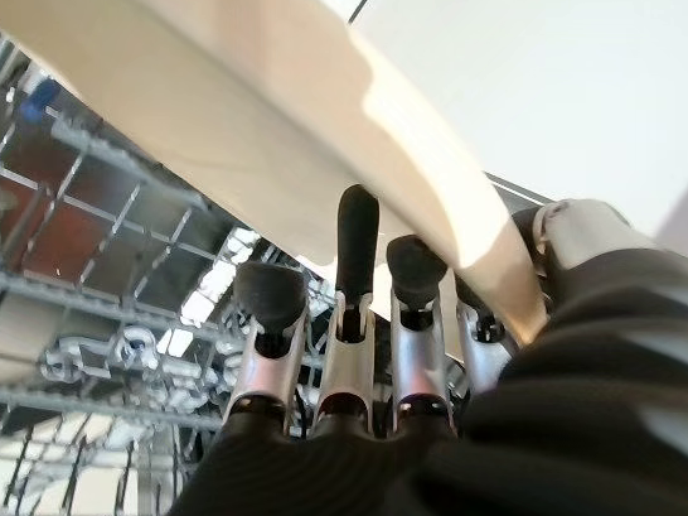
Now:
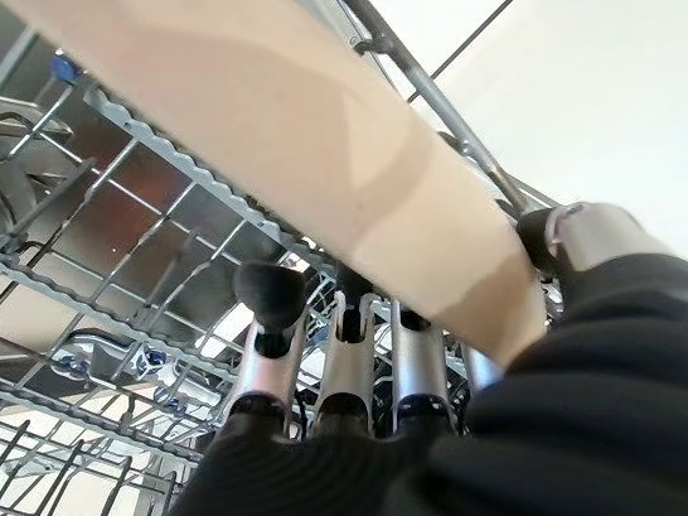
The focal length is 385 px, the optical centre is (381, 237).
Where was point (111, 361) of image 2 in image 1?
[98, 357]
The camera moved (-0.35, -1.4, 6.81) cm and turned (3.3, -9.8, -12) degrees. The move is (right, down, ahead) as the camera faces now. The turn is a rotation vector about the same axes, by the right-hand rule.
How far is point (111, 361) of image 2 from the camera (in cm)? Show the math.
In image 1: (98, 357)
Lens distortion: small
Without the rotation = (98, 357) rotated by (-3.3, 9.8, 12) degrees = (167, 318)
Shift in x = 167 − 111 = 56 px
Pixels from centre = 167 − 381 = -214 px
Depth = (focal length × move right − pixels from centre × move ahead) / shift = (385 × (-0.35) − (-214) × 6.81) / 56 = (-134.75 − (-1457.34)) / 56 = 1322.59 / 56 = 23.6 cm
